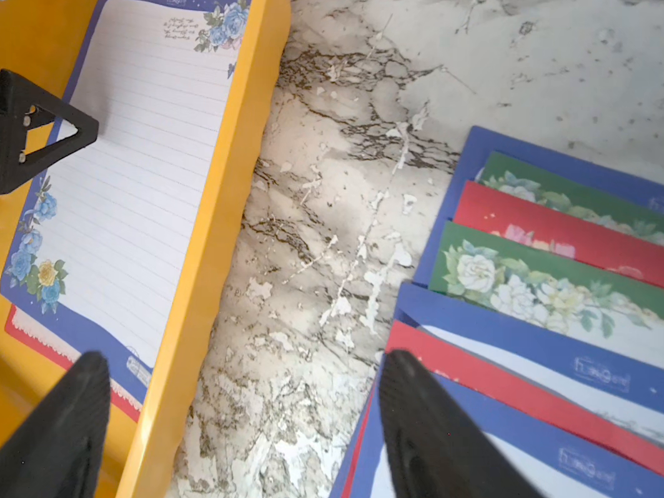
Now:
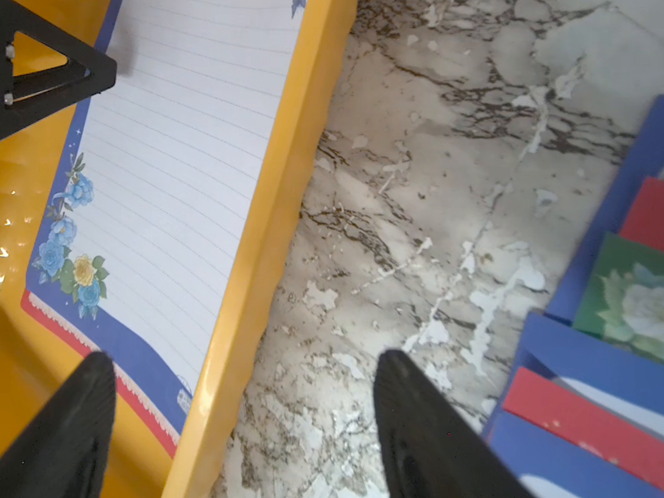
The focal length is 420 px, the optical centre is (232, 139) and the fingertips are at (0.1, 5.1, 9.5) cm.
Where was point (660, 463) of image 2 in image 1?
[483, 376]
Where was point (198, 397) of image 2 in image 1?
[156, 372]
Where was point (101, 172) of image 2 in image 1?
[64, 191]
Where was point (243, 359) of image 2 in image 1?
[196, 342]
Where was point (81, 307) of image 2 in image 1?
[43, 304]
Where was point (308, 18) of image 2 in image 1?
[235, 82]
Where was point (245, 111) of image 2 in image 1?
[188, 140]
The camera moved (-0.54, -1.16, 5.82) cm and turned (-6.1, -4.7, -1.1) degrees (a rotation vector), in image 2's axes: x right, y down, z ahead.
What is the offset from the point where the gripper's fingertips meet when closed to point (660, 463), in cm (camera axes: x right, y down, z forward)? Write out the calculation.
Same point in image 1: (483, 376)
Lens distortion: small
With the camera's turn undone = (483, 376) rotated by (6.1, 4.7, 1.1) degrees = (513, 336)
Disparity in x = 513 - 660 = -147 px
Pixels from centre = 513 - 232 = 281 px
Depth = (focal length · move right - pixels from centre · move ahead) / disparity = (420 · (-0.54) - 281 · 5.82) / (-147) = (-226.8 - 1635.42) / (-147) = -1862.22 / (-147) = 12.7 cm
Right of the camera ≈ 13.0 cm
Down from the camera ≈ 9.2 cm
Offset = (right, down, depth) - fingertips = (13.0, 9.2, 12.7) - (0.1, 5.1, 9.5) = (12.9, 4.1, 3.2) cm
Between the fingers? no
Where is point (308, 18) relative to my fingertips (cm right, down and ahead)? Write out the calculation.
Same point in image 1: (235, 82)
Lens distortion: small
With the camera's turn undone = (235, 82) rotated by (6.1, 4.7, 1.1) degrees = (272, 36)
Disparity in x = 272 - 308 = -36 px
Pixels from centre = 272 - 232 = 40 px
Depth = (focal length · move right - pixels from centre · move ahead) / disparity = (420 · (-0.54) - 40 · 5.82) / (-36) = (-226.8 - 232.8) / (-36) = -459.6 / (-36) = 12.8 cm
Right of the camera ≈ 2.3 cm
Down from the camera ≈ -3.4 cm
Offset = (right, down, depth) - fingertips = (2.3, -3.4, 12.8) - (0.1, 5.1, 9.5) = (2.2, -8.5, 3.3) cm
Between the fingers? no
